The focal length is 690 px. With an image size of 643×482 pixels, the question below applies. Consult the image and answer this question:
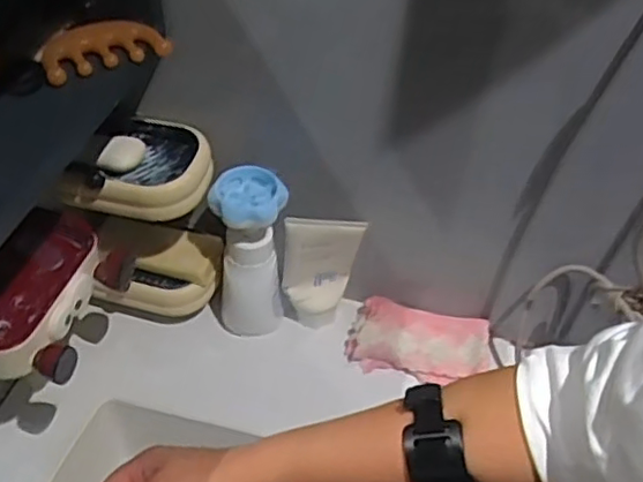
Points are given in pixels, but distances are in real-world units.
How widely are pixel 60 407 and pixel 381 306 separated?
13.54 inches

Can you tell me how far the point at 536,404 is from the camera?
1.362 ft

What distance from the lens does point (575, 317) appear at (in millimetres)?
737

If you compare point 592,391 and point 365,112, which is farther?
point 365,112

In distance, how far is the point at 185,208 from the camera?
0.632 meters

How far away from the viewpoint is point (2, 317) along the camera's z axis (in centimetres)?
54.8

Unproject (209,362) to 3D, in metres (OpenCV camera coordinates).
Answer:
(-0.117, 0.128, 0.725)

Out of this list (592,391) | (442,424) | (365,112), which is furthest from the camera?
(365,112)

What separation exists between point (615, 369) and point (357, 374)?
1.263 ft

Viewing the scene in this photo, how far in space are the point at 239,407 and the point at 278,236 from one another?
176 mm

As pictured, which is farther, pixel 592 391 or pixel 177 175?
pixel 177 175

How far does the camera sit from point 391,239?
755 mm

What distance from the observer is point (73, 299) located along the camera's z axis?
0.562 meters

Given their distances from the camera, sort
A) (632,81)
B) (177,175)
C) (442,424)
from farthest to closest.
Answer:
(177,175) → (632,81) → (442,424)

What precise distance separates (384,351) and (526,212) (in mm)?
203

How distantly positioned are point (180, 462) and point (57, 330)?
16.4cm

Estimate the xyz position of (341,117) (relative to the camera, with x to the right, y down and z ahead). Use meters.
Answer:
(0.020, -0.125, 0.702)

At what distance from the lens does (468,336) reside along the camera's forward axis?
2.426 feet

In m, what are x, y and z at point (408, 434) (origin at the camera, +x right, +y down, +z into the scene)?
(0.055, 0.123, 0.443)

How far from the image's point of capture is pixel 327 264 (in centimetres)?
71.0

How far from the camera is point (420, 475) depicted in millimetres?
429

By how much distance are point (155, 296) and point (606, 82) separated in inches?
18.55

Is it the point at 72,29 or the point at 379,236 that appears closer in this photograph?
the point at 72,29
